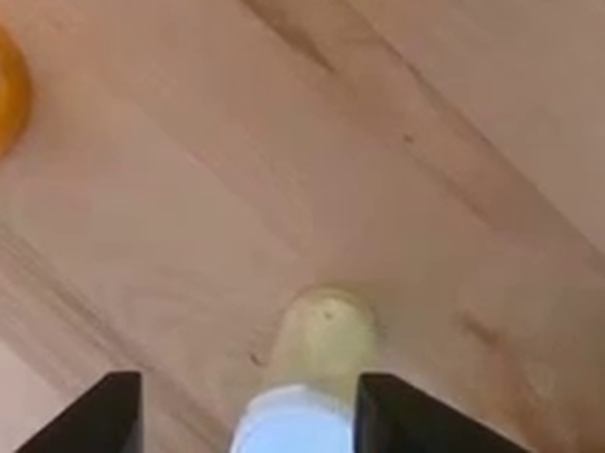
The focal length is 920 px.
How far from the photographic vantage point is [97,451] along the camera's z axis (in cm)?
7.8

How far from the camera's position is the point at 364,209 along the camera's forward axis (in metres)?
0.206

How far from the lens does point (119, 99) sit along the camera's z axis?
202 mm

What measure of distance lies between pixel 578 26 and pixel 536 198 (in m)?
0.036

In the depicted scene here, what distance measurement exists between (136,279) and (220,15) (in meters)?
0.065

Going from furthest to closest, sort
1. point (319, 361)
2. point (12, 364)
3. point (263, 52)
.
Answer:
point (12, 364) → point (263, 52) → point (319, 361)

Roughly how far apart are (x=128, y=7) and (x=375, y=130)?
60 millimetres

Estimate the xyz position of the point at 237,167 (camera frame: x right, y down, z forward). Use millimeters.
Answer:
(-15, -13, 205)

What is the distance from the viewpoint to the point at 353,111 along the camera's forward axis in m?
0.199

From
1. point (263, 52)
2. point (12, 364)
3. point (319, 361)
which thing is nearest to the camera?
point (319, 361)

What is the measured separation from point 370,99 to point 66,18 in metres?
0.069

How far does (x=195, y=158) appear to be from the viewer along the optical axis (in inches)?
8.07

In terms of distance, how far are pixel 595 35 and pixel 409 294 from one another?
66 mm

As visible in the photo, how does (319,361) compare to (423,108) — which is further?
(423,108)

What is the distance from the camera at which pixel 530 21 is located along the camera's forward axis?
19.1 centimetres

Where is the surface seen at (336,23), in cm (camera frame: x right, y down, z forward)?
(0.6, -4.2, 19.4)

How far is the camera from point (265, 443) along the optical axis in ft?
0.508

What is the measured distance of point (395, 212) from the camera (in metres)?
0.206

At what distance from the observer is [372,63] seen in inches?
7.73

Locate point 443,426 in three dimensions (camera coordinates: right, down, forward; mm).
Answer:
(13, 19, 90)

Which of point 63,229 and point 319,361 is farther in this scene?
point 63,229

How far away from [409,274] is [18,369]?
0.334ft
